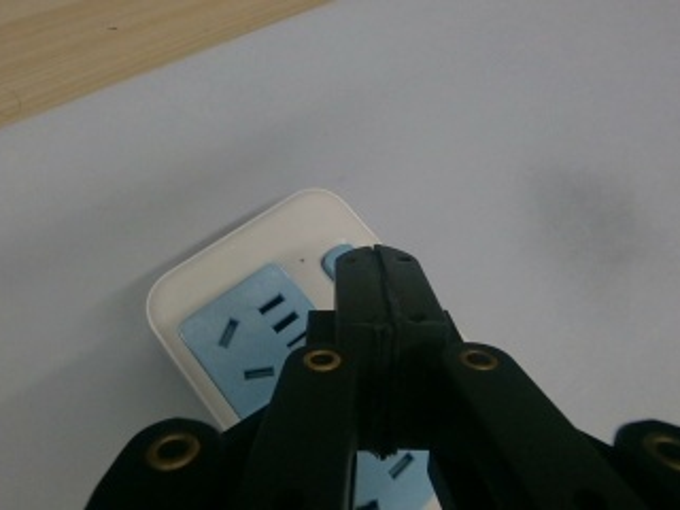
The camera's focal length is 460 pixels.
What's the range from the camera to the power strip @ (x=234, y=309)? 12.8 cm
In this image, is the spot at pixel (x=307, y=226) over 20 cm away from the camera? nope
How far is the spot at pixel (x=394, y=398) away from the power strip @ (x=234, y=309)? 6.2 cm
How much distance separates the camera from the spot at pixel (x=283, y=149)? 18.9 cm
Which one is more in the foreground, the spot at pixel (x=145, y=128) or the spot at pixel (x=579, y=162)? the spot at pixel (x=145, y=128)
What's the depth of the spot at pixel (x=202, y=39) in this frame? 23.1 cm
